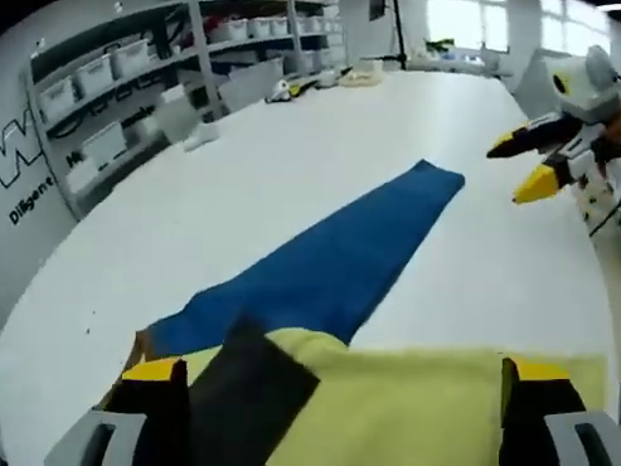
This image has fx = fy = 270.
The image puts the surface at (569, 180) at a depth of 14.9 cm.
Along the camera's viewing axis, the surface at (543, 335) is 14.6 cm out.
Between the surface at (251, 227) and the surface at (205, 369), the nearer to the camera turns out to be the surface at (205, 369).
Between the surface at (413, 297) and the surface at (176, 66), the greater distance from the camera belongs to the surface at (176, 66).
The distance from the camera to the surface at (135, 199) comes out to 59.2 cm.
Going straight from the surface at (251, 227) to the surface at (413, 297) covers 22.9 cm.
